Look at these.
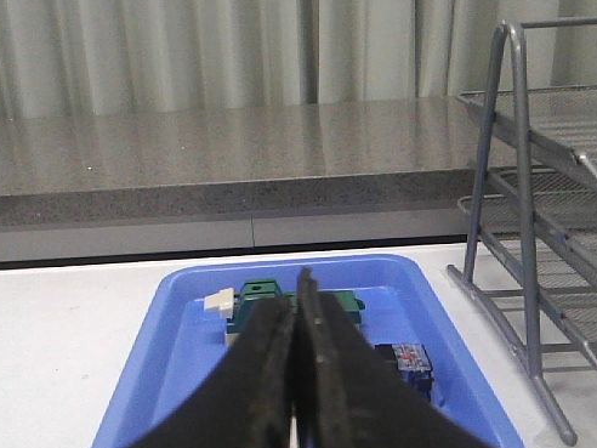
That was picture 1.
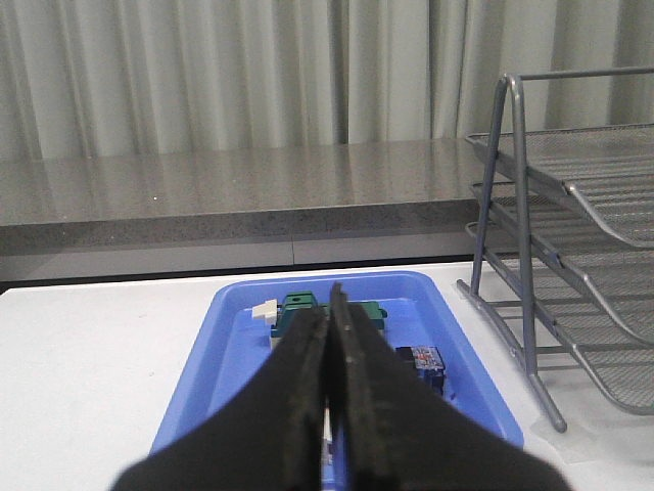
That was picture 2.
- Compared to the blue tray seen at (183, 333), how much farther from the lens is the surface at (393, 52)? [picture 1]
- 699 millimetres
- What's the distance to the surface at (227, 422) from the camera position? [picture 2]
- 71 millimetres
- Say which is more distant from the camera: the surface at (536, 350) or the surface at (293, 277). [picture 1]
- the surface at (293, 277)
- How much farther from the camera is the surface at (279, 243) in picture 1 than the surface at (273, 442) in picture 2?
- 674 millimetres
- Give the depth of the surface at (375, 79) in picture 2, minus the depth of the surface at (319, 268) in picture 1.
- 655 millimetres
